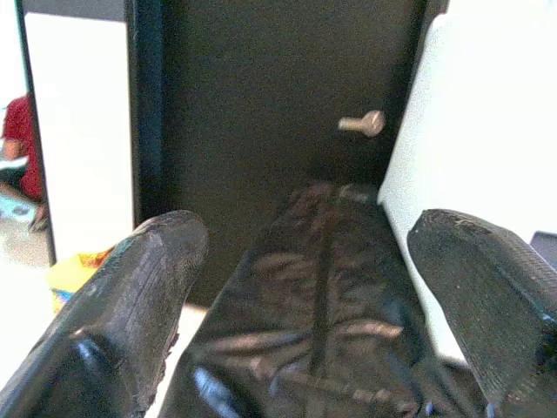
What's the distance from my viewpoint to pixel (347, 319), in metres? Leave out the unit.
0.384

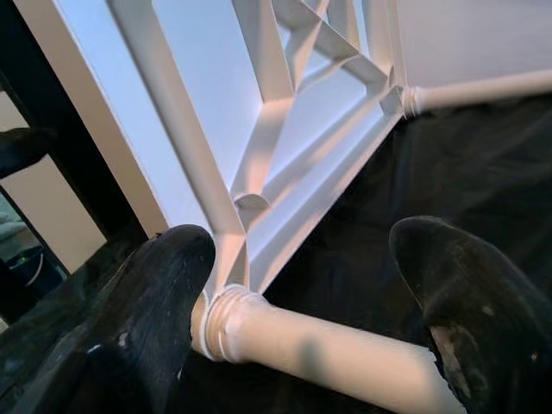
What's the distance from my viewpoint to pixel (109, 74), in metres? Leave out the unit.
0.201

